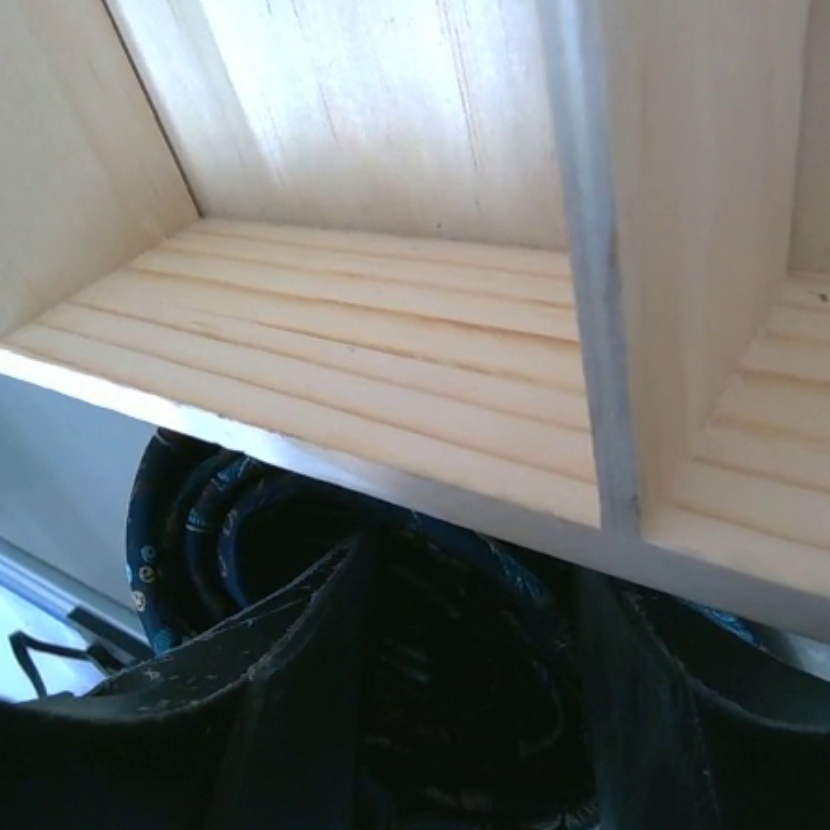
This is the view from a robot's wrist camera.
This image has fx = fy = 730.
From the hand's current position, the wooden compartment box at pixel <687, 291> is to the right.
